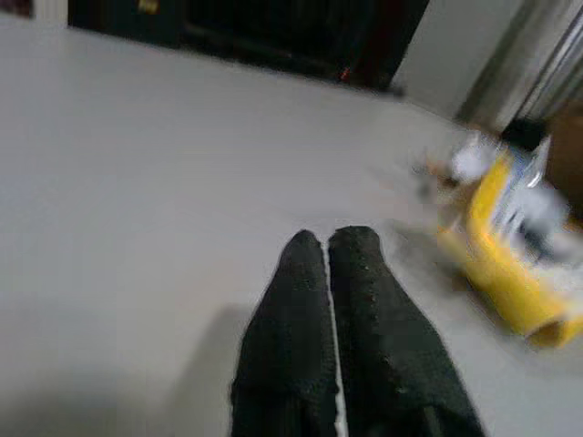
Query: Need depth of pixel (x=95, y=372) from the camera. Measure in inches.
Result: The depth is 4.0 in.
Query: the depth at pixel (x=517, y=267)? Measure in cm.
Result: It's roughly 19.3 cm from the lens.
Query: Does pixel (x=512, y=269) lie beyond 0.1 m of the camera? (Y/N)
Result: Y
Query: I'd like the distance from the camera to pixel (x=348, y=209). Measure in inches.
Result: Close to 10.4 in.
